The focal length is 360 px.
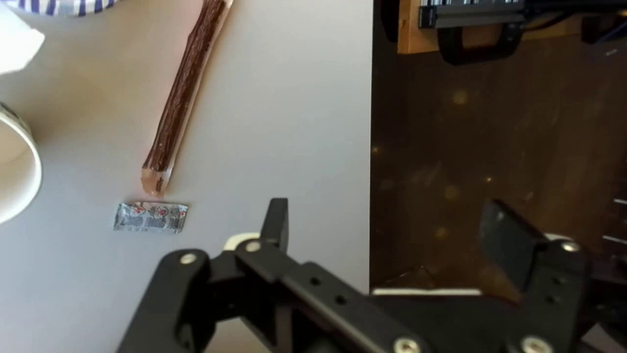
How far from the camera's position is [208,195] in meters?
0.45

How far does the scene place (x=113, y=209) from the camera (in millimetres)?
398

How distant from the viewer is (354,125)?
539 mm

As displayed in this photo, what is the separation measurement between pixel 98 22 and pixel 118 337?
1.193 ft

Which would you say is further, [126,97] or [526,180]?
[526,180]

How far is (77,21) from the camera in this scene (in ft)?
1.09

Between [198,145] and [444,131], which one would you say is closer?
[198,145]

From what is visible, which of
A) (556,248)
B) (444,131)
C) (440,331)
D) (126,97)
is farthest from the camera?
(444,131)

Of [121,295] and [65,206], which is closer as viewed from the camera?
[65,206]

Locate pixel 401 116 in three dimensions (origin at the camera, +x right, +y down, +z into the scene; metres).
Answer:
(0.394, -0.279, 1.638)

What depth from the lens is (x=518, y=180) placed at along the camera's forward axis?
2.27m

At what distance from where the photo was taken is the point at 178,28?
1.232 ft

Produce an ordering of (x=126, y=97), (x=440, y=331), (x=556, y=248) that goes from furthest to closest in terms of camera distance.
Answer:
(x=126, y=97) > (x=556, y=248) > (x=440, y=331)

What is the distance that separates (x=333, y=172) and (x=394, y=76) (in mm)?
1131

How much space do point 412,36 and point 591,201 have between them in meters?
3.06

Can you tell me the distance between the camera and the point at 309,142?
1.655 ft

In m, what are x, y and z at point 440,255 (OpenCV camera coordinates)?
(0.732, 0.455, 2.112)

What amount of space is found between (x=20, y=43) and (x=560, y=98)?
8.593 feet

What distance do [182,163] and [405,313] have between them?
0.38 metres

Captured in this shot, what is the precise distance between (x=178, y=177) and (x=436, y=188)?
1.69 m

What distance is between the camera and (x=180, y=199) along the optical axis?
0.43 m

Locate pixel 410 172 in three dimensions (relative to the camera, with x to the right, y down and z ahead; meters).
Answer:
(0.472, -0.027, 1.780)

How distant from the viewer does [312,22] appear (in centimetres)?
45.2
